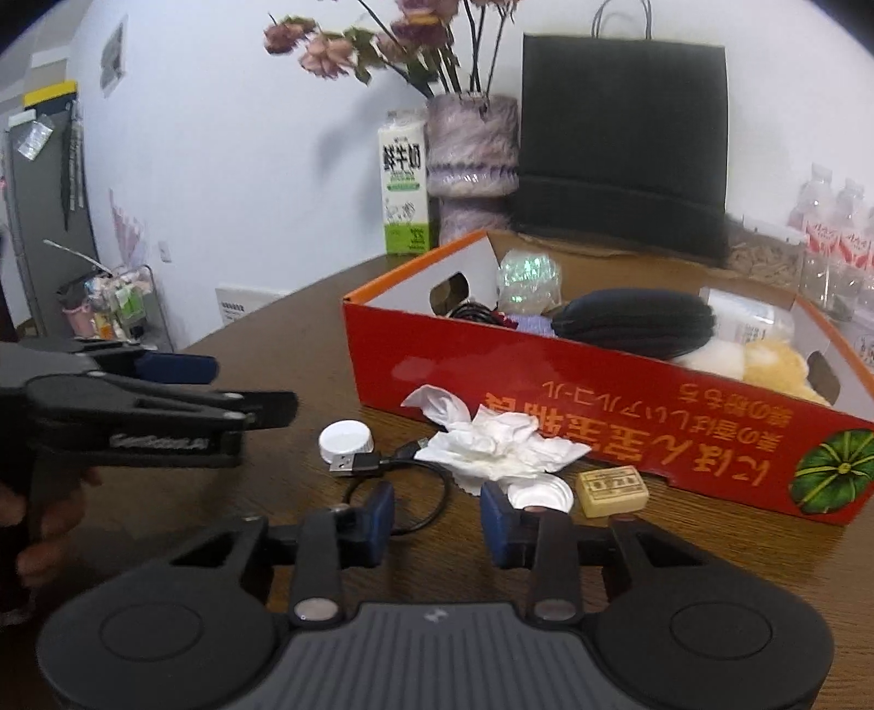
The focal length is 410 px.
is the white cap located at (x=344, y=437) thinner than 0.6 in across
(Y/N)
N
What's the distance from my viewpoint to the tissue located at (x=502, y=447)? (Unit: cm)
17.8 cm
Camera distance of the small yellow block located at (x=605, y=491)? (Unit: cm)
17.5 cm
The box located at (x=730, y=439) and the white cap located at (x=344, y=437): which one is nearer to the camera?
the box
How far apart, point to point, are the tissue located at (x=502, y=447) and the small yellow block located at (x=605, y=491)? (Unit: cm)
5.4 cm
